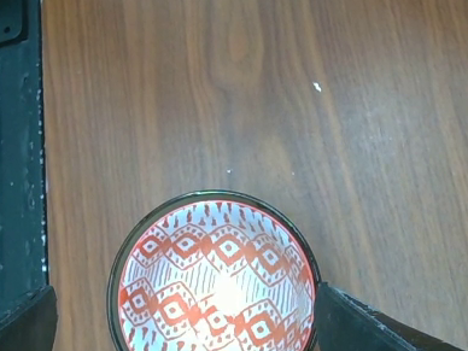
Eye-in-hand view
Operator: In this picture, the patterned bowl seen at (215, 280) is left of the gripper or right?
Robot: right
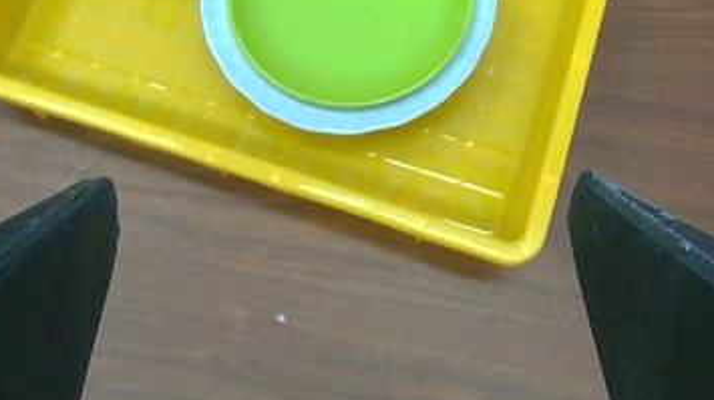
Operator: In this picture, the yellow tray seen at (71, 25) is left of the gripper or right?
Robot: left
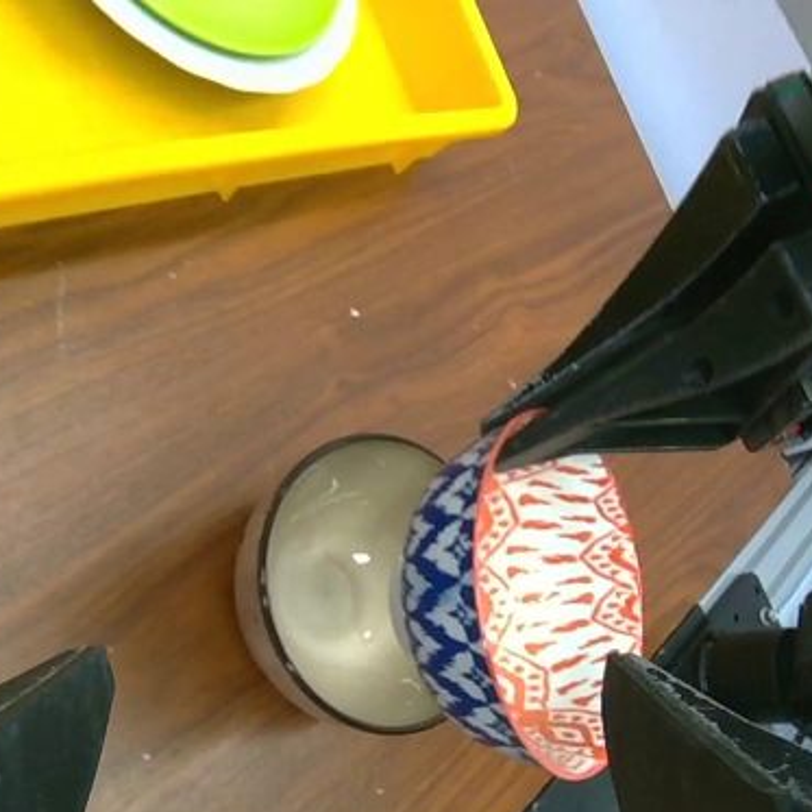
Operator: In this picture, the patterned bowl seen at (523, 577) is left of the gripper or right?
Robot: right
